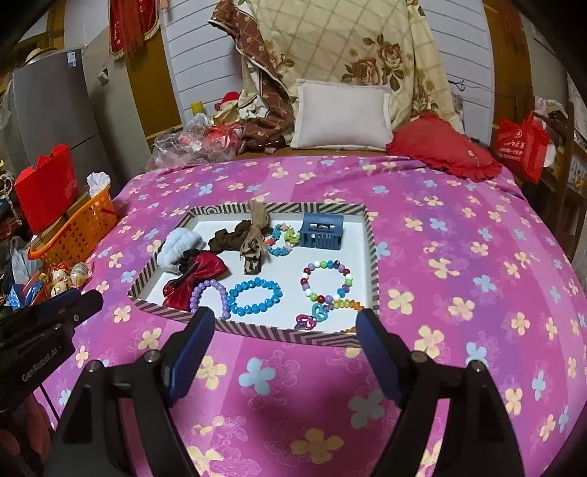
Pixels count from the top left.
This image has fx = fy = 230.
State how much farther from the camera point (431, 261) is than point (150, 364). I need it in cm. Round it. Digits only. 22
State how much farther from the camera point (132, 124) is than the tray at (373, 257). I need it in cm. Round it. Digits only. 83
State how much farther from the camera point (287, 268) is than point (406, 301). I need it in cm. Round it. Digits only. 7
State how much farther from the camera point (141, 188) is than point (365, 290). I need it in cm. Round it. Digits only. 39
Estimate, in the real 3D scene, the distance from the tray at (373, 257) to point (406, 301). I need it in cm. Round it. Digits only. 7
Could you work out the distance between point (365, 290) and point (150, 364)? I need it in cm. Round it. Digits only. 25
Q: distance between point (141, 188) and point (287, 268)? I need it in cm. Round it. Digits only. 65
Quick check: how far is point (132, 124) from point (431, 261)? I need it in cm. Round it. Digits only. 172
